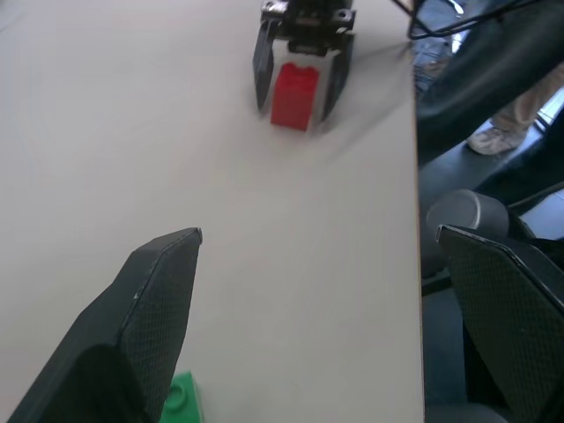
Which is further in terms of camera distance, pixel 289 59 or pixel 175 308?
pixel 289 59

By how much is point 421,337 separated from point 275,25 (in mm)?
267

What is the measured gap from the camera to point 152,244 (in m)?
0.082

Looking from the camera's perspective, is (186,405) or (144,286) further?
(186,405)

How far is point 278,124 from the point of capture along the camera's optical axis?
0.298 m

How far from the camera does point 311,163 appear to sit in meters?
0.279

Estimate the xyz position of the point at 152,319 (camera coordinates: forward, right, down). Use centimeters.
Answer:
(6.6, -2.5, 2.0)

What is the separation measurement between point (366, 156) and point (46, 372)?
10.49 inches

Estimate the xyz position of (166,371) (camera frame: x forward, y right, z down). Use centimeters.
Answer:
(7.2, -2.4, 3.3)

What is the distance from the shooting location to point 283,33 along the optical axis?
0.982 feet

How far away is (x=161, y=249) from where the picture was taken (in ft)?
0.251

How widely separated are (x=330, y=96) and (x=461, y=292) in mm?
236

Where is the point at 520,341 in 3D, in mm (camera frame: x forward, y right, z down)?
(67, 47, 25)

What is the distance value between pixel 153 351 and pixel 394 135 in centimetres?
28.4

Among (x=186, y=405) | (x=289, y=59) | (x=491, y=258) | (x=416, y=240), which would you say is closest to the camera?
(x=491, y=258)

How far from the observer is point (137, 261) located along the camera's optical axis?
7.3 cm

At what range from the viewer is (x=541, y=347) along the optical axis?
0.063 m

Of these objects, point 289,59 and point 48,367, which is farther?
point 289,59

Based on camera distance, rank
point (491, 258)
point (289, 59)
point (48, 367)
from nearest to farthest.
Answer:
point (48, 367) → point (491, 258) → point (289, 59)

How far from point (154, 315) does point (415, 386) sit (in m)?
0.179

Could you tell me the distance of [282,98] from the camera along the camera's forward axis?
0.912 feet

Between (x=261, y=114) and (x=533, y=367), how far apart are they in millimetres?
273

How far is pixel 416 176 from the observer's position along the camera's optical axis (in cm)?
28.2
